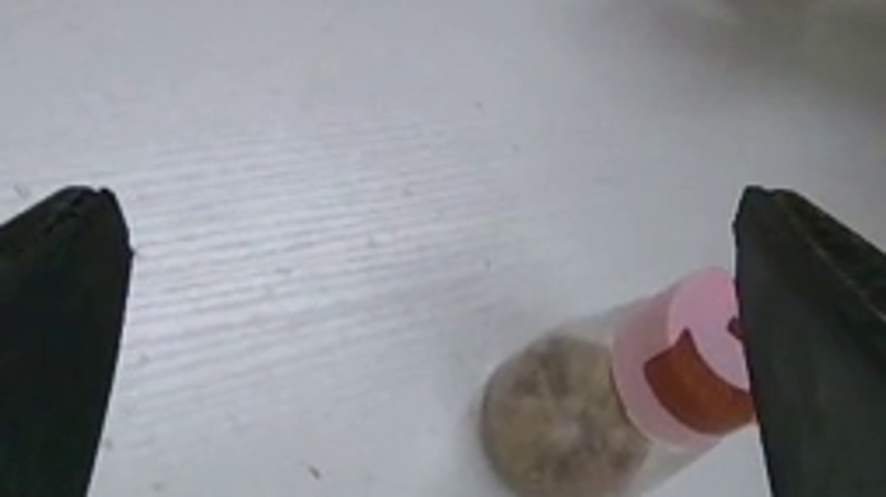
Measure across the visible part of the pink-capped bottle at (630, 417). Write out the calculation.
Actual size ≈ 5.7 cm
Endpoints: (593, 326), (657, 481)
Size in the image = √((657 - 593)² + (481 - 326)²) = 168 px
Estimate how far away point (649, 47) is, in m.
0.571
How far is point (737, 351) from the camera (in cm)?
38.9
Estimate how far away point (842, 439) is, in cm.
10.7
